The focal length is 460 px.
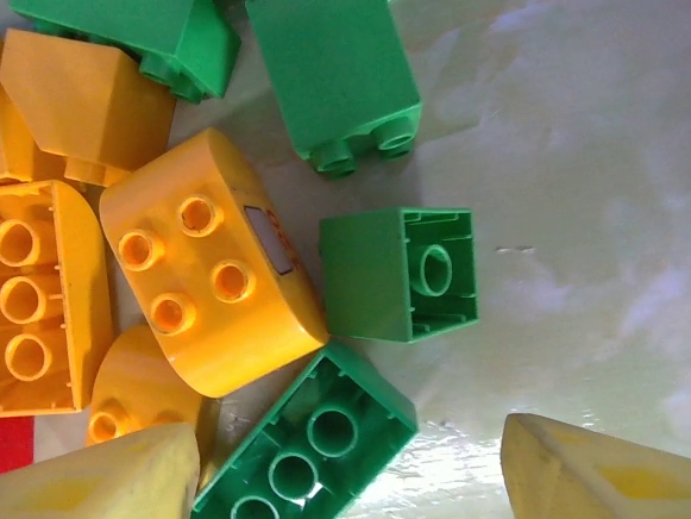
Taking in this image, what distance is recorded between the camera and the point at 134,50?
0.115 meters

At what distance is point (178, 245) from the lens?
10.4 cm

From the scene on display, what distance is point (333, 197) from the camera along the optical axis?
0.456 feet

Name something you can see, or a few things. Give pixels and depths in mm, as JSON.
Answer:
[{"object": "upturned green brick", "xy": [302, 456], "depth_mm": 118}]

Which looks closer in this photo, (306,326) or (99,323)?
(306,326)

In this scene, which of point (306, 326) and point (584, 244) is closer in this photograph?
point (306, 326)

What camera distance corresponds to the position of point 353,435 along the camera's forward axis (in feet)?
0.386

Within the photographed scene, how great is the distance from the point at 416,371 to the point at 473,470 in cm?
3.4

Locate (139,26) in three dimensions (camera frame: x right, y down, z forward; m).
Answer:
(-0.051, -0.057, 0.112)

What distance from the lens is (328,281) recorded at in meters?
0.125

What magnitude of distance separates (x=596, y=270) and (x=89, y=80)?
14.4 cm

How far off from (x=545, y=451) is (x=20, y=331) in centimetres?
13.9

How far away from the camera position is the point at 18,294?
12.9cm

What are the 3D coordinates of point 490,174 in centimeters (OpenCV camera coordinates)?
(4.2, -2.5, 13.4)

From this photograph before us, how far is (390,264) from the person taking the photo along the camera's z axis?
0.358 feet

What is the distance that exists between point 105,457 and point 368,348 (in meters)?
0.079

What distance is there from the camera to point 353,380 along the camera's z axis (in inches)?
4.56
